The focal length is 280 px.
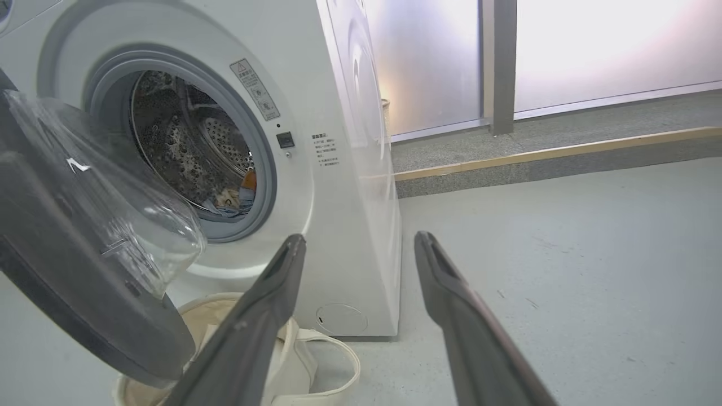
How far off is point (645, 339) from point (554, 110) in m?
0.994

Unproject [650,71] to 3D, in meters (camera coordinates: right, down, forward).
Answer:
(1.194, -0.542, 1.062)

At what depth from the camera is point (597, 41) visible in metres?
1.035

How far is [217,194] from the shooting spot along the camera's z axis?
0.622 meters

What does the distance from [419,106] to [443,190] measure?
0.444 m

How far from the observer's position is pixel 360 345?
612mm

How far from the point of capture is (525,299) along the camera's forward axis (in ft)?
2.060

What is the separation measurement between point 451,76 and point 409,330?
3.498 ft

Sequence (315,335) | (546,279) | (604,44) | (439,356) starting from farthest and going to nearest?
(604,44), (546,279), (439,356), (315,335)

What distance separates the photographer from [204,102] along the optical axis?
2.390 ft

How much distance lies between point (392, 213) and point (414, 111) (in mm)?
766

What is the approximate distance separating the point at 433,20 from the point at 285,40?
100.6 centimetres

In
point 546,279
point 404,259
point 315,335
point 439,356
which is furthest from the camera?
point 404,259

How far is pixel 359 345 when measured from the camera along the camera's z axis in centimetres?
61.5

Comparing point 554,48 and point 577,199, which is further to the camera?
point 554,48

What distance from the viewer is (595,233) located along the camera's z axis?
0.745 metres

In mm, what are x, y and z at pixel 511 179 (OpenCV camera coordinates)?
(581, -91, 1049)

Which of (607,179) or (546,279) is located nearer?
(546,279)

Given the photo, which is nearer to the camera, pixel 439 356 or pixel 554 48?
pixel 439 356

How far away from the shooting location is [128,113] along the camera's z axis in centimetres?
49.7

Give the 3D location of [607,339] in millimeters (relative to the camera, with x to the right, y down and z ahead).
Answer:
(473, 262, 506)

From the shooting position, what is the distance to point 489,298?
651 millimetres

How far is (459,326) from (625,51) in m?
1.556
